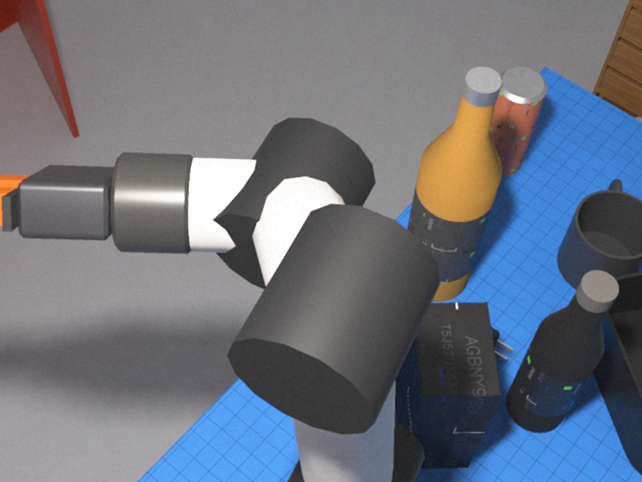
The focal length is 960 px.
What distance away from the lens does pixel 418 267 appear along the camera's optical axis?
20.30 inches

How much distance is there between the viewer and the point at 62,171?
2.201 feet

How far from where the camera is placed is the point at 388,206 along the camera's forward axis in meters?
2.061

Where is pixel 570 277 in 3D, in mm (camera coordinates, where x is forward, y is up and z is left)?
(1034, -39, -268)

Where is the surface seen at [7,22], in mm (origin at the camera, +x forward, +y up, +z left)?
(2312, 527, 755)

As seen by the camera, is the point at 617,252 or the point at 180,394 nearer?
the point at 617,252

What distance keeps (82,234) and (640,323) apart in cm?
63.3

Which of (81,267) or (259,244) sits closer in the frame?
(259,244)

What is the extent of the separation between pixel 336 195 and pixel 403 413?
0.331 m

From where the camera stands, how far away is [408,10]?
240.1 cm

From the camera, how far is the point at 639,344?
3.285ft

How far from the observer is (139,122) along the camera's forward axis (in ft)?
7.104

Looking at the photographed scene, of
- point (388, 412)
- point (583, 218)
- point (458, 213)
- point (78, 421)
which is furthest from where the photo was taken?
point (78, 421)

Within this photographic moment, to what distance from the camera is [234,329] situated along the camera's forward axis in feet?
6.175

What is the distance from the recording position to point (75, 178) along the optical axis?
0.641 metres

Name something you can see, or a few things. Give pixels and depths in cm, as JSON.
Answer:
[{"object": "can", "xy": [516, 115], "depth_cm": 102.8}, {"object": "box", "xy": [449, 383], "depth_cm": 78.8}, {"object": "bottle", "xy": [562, 357], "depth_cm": 82.5}]

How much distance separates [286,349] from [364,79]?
6.059ft

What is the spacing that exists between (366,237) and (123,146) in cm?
169.4
